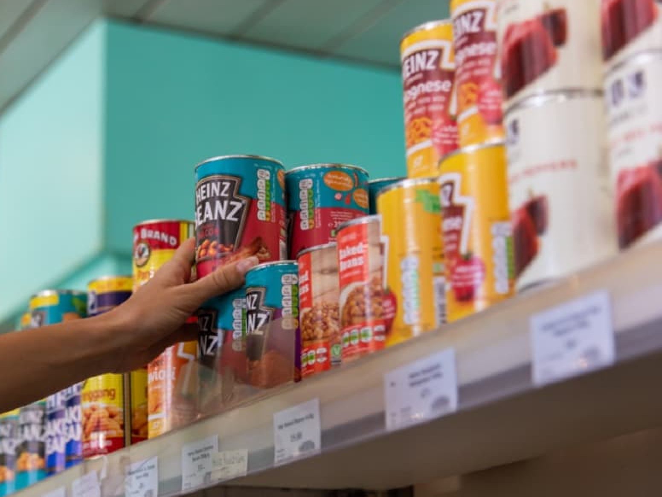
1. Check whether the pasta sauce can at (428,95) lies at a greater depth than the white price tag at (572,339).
yes
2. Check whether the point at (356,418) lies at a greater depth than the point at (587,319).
yes
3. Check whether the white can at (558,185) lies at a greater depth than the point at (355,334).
no
